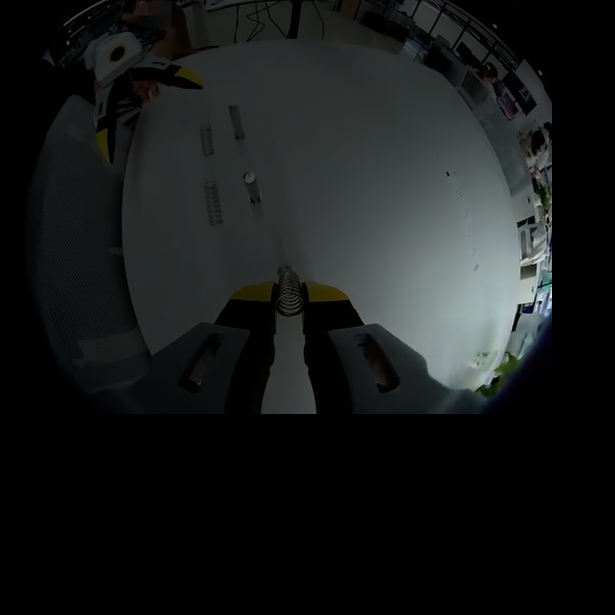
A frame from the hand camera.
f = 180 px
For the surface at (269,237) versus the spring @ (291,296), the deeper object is the surface at (269,237).
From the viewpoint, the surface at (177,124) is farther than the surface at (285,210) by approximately 3.6 cm.
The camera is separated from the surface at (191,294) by 17.5 cm.
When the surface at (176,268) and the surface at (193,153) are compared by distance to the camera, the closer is the surface at (176,268).
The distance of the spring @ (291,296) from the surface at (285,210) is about 11.7 cm.
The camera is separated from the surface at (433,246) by 20.6 cm.
